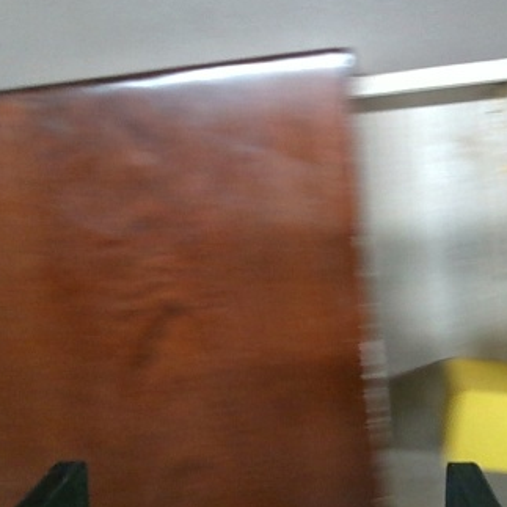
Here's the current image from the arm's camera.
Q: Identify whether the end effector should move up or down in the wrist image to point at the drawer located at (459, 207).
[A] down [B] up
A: [B] up
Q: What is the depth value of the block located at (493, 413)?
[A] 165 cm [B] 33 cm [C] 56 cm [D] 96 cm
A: [B] 33 cm
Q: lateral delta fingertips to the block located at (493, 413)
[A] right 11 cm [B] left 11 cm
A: [A] right 11 cm
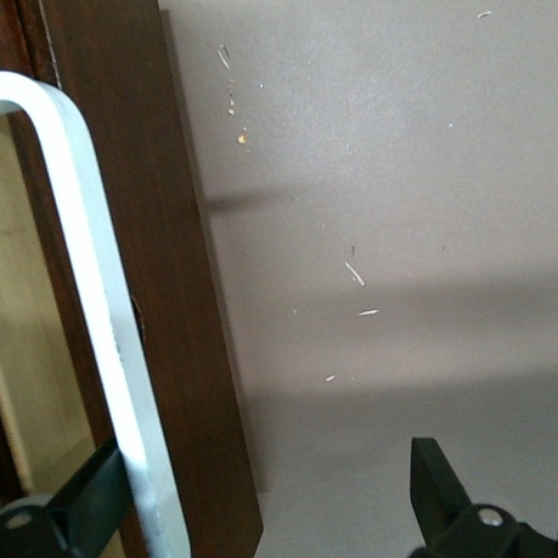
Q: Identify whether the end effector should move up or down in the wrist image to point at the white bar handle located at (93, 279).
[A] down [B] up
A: [B] up
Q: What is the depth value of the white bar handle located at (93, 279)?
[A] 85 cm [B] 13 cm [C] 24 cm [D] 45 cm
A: [B] 13 cm
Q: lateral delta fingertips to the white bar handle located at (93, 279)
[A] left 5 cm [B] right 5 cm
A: [A] left 5 cm
